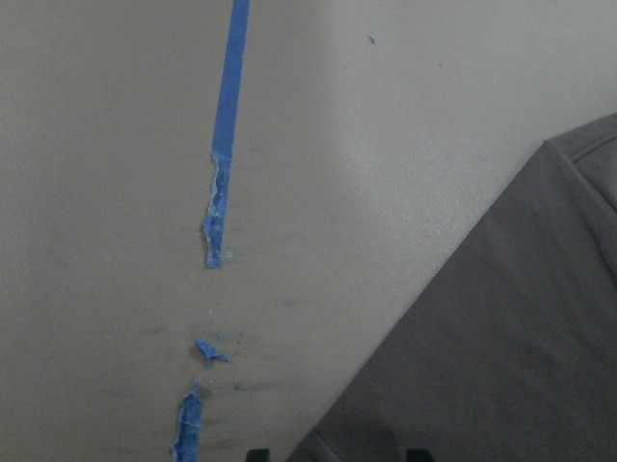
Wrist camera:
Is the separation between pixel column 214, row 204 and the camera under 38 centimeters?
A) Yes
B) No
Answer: A
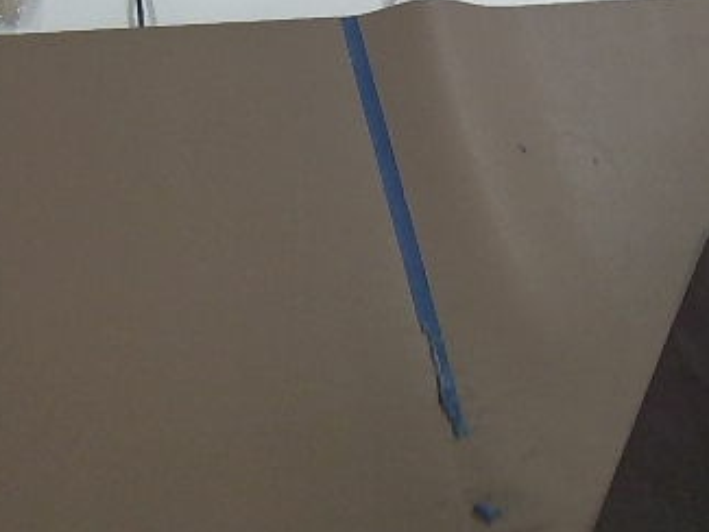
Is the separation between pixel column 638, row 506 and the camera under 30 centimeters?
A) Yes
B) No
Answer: B
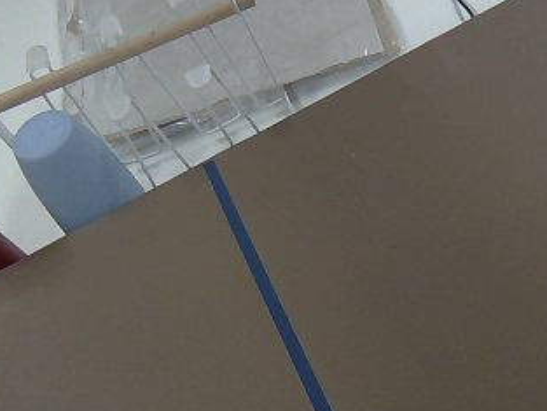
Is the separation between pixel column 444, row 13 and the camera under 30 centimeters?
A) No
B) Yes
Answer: A
